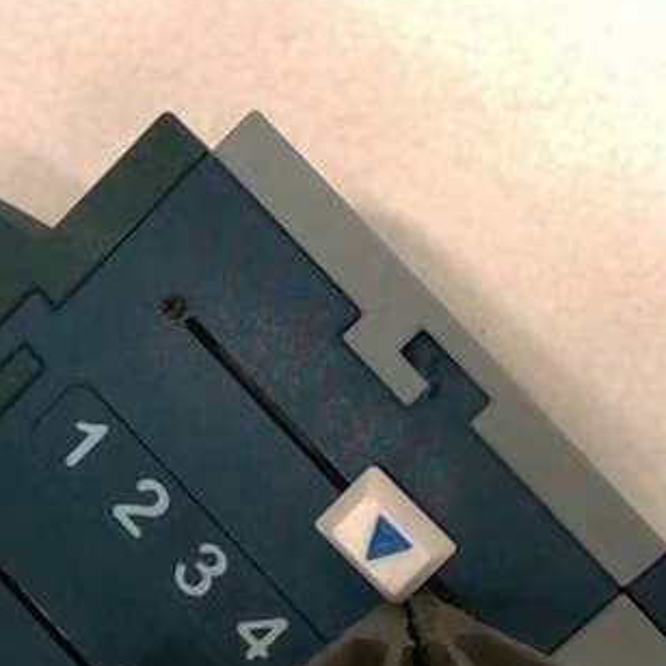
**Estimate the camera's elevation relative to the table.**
23.9 centimeters

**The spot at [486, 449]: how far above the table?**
8.7 centimeters

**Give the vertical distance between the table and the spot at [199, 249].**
8.7 centimeters

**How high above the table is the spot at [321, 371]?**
8.7 centimeters

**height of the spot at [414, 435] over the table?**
8.7 centimeters

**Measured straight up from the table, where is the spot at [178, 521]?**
8.7 centimeters

